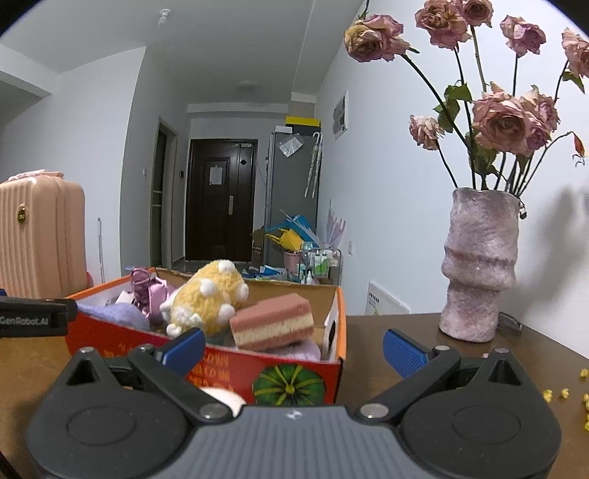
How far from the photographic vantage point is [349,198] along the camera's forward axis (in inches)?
71.27

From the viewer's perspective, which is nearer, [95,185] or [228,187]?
[95,185]

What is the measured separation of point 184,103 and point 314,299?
14.965 ft

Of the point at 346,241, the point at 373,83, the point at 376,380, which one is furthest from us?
the point at 346,241

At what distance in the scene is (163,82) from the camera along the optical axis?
2.62 metres

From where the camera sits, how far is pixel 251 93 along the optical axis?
3.52 m

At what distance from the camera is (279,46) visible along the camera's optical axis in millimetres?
2216

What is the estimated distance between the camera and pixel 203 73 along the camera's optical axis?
9.102 ft

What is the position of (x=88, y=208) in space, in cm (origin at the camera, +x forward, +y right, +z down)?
(215.2, -210.3, -58.5)

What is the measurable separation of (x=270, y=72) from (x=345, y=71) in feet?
4.88

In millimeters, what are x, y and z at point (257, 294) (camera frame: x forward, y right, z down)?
(427, -60, 45)

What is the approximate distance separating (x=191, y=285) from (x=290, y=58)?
3.26 metres

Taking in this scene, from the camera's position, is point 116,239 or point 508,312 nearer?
point 508,312

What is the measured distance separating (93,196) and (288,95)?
9.986ft

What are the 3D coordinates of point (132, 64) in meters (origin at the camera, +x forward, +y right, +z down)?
(1.893, -1.703, -2.105)

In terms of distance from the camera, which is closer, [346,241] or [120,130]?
[346,241]

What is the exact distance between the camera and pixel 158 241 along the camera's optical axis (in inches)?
141.18

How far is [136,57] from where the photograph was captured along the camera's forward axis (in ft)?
6.17

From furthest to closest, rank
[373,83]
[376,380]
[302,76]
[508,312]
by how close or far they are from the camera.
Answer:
1. [302,76]
2. [373,83]
3. [508,312]
4. [376,380]

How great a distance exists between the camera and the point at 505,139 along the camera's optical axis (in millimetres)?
203

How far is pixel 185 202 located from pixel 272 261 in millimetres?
2412

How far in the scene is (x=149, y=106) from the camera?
244.4 cm

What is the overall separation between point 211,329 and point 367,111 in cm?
164.2
